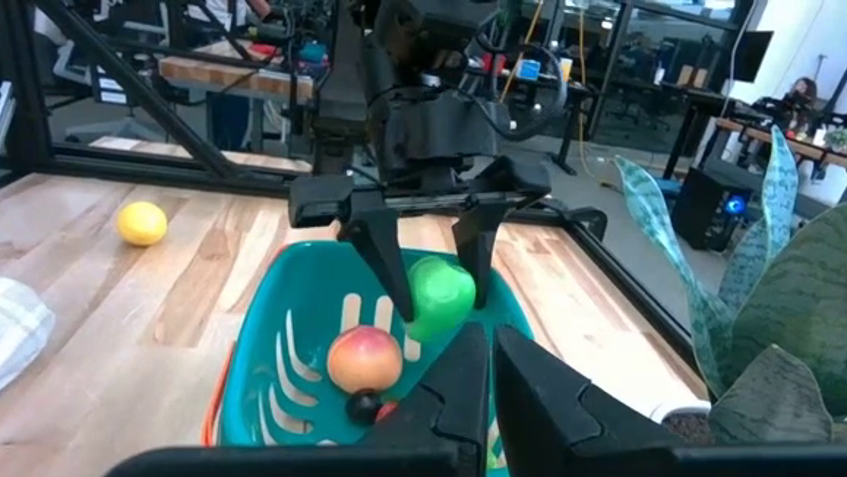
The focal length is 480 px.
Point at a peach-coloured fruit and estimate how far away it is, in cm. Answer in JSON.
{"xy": [366, 359], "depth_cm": 38.7}
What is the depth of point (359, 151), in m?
0.81
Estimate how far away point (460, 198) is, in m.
0.32
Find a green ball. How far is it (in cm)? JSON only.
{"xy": [441, 294], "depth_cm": 31.3}
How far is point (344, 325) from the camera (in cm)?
46.1
